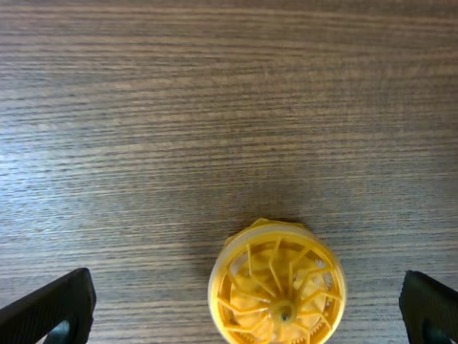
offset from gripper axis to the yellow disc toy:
Right: 0.01 meters; down: 0.01 meters
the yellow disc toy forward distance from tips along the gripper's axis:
0.01 meters
